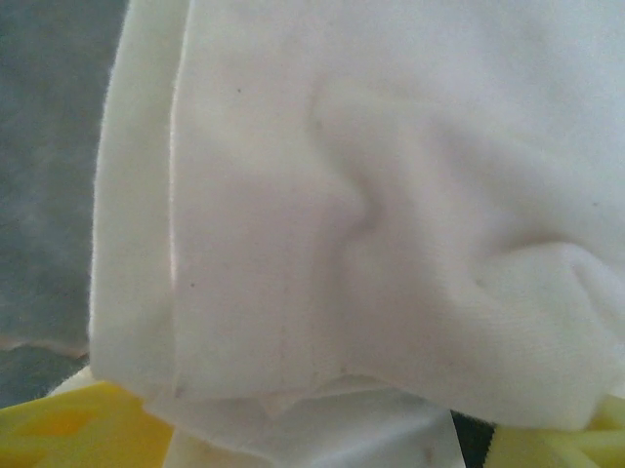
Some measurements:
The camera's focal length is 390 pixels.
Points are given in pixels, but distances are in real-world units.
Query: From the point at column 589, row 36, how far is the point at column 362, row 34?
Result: 1.6in
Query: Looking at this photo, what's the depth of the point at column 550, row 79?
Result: 2.8in
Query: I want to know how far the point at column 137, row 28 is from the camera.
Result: 2.8in
